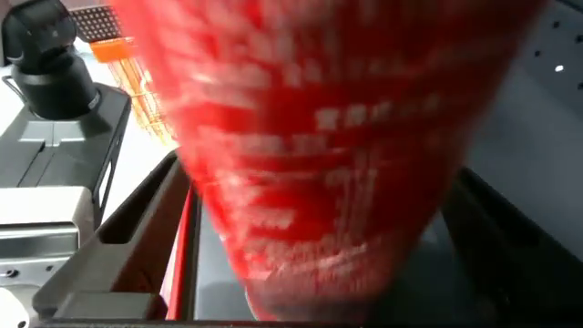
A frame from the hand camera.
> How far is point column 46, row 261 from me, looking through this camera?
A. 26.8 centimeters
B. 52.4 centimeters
A
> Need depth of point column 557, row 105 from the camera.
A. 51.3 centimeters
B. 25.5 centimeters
B
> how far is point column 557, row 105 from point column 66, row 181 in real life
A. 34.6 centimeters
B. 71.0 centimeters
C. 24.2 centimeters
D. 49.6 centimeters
D
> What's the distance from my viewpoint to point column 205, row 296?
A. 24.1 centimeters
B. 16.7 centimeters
B
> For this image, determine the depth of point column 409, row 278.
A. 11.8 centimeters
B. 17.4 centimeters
B
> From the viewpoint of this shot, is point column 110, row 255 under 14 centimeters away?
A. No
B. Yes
B
